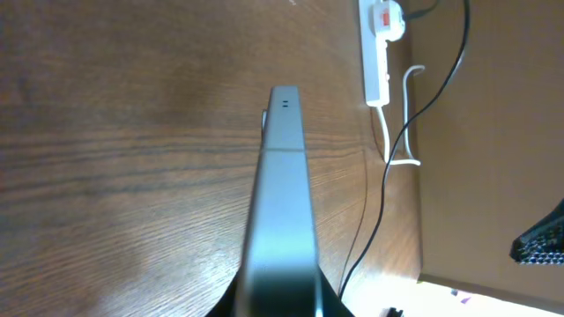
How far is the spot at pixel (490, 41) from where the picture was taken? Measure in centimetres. 69.6 cm
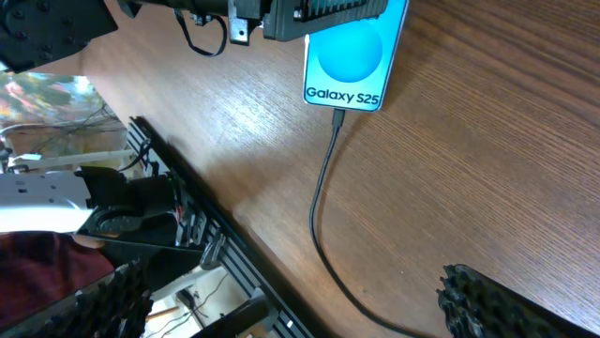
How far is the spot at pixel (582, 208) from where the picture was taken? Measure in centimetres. 19.8 cm
